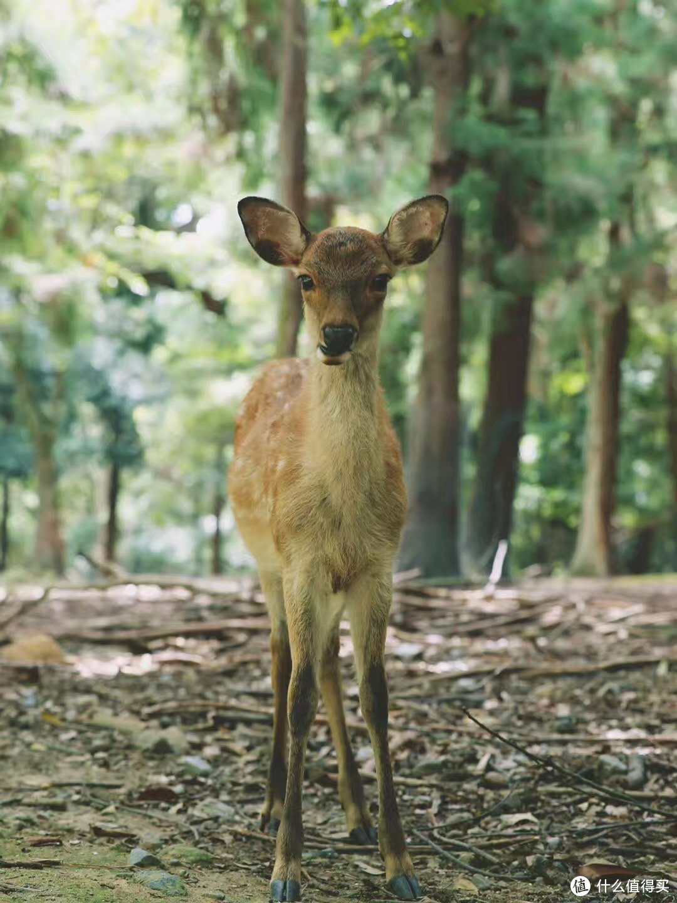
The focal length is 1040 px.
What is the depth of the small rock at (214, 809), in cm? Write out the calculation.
Edge pixels: (195, 807), (235, 813)
Physical size ≈ 17.9 cm
Size in pixels = sqrt((235 - 195)^2 + (813 - 807)^2) = 40 px
Depth = focal length * physical size / size in pixels = 1040 * 17.9 / 40 = 465.4 cm
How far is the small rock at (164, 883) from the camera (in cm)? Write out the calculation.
Edge pixels: (136, 872), (187, 892)
Physical size ≈ 18.0 cm
Size in pixels = sqrt((187 - 136)^2 + (892 - 872)^2) = 55 px
Depth = focal length * physical size / size in pixels = 1040 * 18.0 / 55 = 340.4 cm
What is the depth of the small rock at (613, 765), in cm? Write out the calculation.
Edge pixels: (600, 755), (625, 774)
Physical size ≈ 14.9 cm
Size in pixels = sqrt((625 - 600)^2 + (774 - 755)^2) = 31 px
Depth = focal length * physical size / size in pixels = 1040 * 14.9 / 31 = 499.9 cm
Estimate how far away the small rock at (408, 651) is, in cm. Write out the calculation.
Edge pixels: (392, 651), (423, 653)
Physical size ≈ 21.9 cm
Size in pixels = sqrt((423 - 392)^2 + (653 - 651)^2) = 31 px
Depth = focal length * physical size / size in pixels = 1040 * 21.9 / 31 = 734.7 cm
